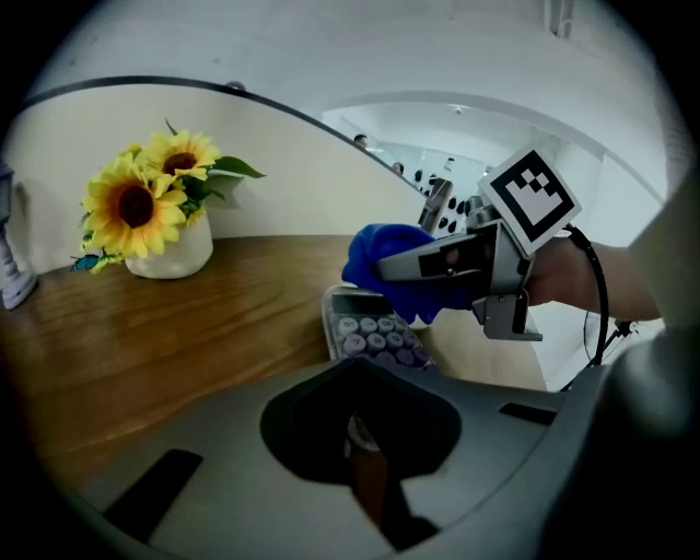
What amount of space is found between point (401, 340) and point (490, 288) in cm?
9.4

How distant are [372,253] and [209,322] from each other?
0.184 meters

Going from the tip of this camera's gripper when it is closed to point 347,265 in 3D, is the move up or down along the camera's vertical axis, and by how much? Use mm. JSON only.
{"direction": "up", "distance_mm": 69}

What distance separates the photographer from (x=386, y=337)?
5.71 inches

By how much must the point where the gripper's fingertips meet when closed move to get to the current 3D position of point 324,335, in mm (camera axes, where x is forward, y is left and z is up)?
(56, 37, -7)

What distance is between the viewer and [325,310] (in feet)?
0.558

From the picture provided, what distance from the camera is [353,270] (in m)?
0.194

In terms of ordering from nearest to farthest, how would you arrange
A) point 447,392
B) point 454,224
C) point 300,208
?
point 447,392 < point 300,208 < point 454,224

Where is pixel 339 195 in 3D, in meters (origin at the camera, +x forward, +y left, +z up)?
(0.436, 0.034, 0.234)

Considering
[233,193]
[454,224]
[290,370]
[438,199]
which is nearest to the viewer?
[290,370]

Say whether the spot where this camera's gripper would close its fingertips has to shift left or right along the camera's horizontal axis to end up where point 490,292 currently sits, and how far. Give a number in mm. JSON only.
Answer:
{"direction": "right", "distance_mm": 117}

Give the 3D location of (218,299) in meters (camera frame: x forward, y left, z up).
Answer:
(0.155, 0.150, -0.024)

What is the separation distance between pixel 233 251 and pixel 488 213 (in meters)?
0.350

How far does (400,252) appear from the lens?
0.561ft

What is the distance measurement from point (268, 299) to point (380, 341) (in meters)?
0.136

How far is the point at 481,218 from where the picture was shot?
120 millimetres

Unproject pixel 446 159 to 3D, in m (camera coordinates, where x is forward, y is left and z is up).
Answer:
(2.521, -1.843, 2.303)

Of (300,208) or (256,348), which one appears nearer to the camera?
(256,348)

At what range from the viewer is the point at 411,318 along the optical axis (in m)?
0.182

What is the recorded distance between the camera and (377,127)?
3014 millimetres

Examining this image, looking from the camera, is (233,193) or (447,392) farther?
(233,193)

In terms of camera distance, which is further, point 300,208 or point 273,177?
point 300,208

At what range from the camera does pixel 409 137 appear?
2790 mm

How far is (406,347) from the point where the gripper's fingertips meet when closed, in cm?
5.7

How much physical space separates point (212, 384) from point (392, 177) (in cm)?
71.6

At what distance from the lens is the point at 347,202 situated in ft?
1.552

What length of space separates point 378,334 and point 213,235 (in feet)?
1.093
